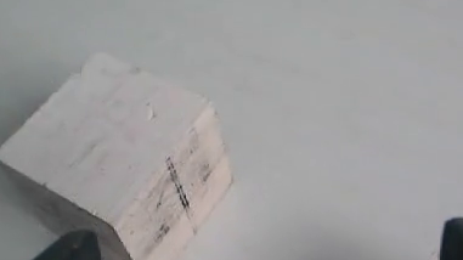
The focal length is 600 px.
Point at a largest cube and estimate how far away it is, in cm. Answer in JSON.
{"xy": [120, 158], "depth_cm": 28.4}
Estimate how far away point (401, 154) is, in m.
0.364
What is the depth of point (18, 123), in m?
0.404
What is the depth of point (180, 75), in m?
0.419
